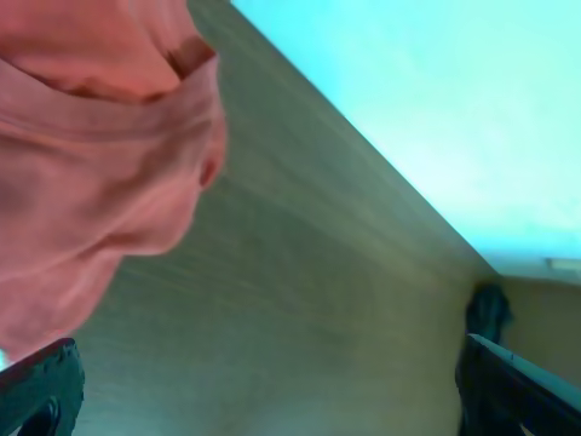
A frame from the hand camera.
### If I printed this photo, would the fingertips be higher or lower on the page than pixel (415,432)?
Higher.

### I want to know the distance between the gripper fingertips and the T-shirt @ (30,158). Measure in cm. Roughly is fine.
Approximately 13 cm.

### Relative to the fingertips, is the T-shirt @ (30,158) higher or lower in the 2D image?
Higher.

